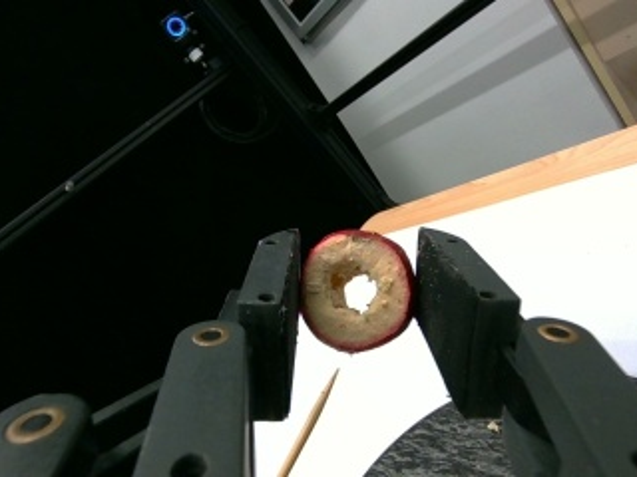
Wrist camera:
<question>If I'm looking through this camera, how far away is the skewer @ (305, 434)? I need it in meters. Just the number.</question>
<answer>0.331</answer>
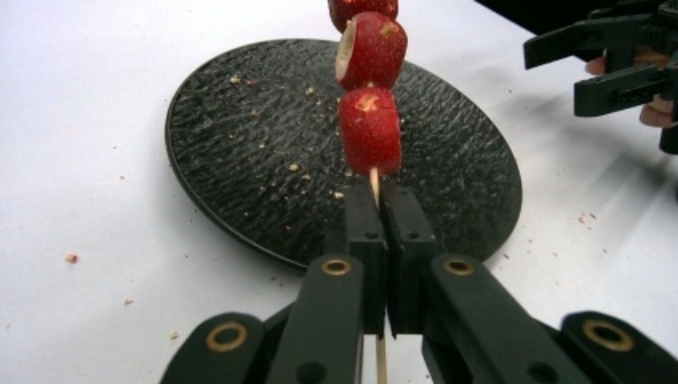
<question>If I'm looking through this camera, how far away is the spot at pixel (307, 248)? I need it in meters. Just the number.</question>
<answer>0.148</answer>
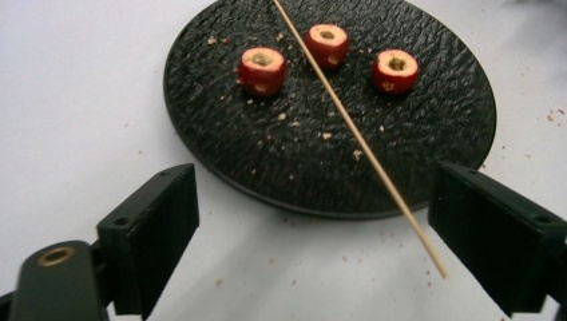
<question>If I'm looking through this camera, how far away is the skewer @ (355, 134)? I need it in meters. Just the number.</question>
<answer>0.174</answer>
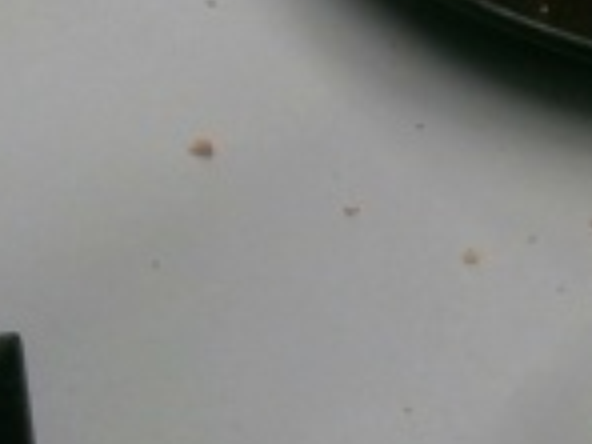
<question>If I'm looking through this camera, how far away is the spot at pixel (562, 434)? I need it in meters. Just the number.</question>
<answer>0.134</answer>
